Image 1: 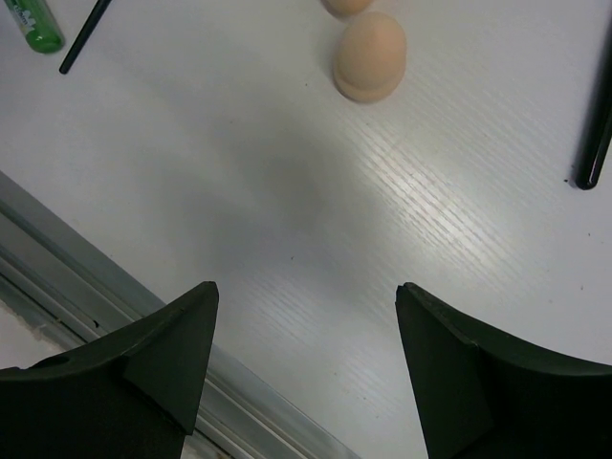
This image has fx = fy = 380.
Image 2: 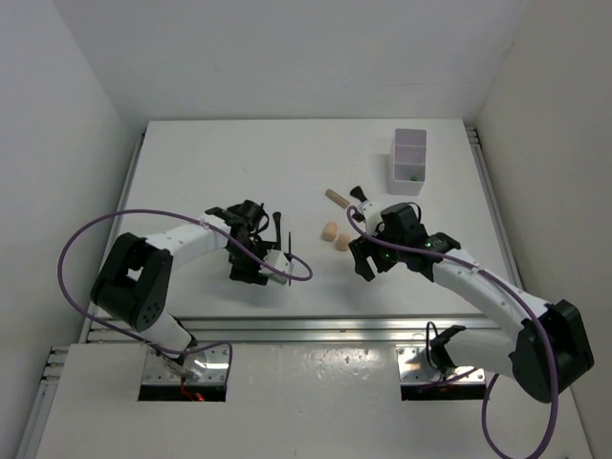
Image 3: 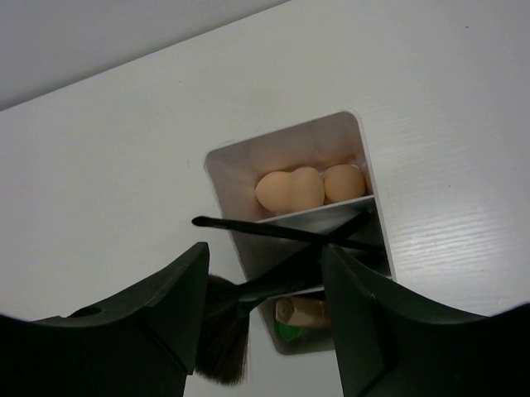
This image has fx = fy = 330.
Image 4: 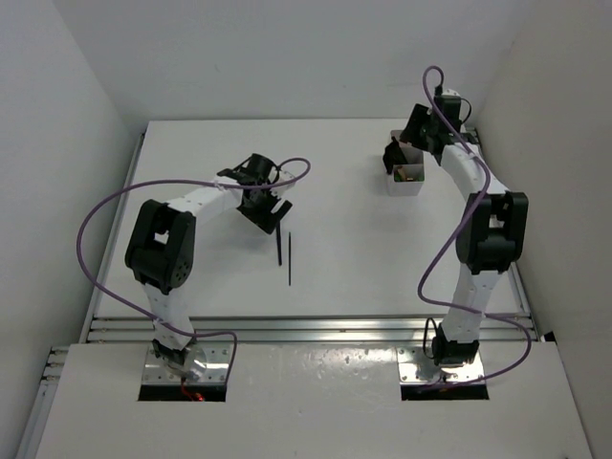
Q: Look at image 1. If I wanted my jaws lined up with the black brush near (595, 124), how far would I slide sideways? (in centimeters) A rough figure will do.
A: 17cm right
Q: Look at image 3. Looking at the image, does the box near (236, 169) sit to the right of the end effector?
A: No
